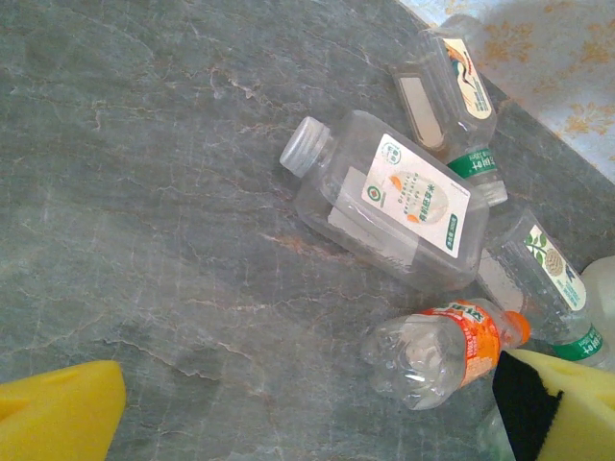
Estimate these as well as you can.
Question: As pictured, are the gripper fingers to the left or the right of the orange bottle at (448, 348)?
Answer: Left.

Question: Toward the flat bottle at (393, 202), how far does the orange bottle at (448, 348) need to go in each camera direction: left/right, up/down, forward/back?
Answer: Left by 28 millimetres / up by 92 millimetres / forward by 28 millimetres.

